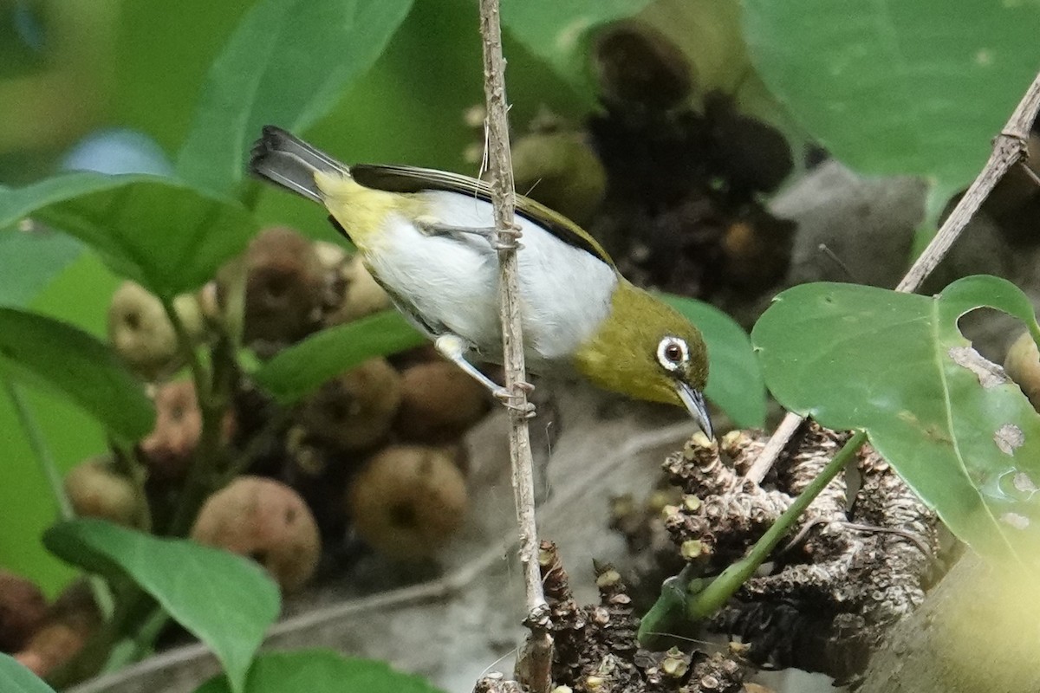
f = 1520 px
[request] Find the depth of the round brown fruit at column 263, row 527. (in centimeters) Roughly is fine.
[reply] About 32 cm
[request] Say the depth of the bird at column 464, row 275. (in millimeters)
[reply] About 297 mm
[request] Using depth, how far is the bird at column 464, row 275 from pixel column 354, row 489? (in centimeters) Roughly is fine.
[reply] About 7 cm
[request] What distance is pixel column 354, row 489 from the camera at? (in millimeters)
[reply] About 341 mm
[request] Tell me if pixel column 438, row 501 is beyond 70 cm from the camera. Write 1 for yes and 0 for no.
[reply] 0
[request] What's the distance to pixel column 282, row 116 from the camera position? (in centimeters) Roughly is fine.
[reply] About 32 cm
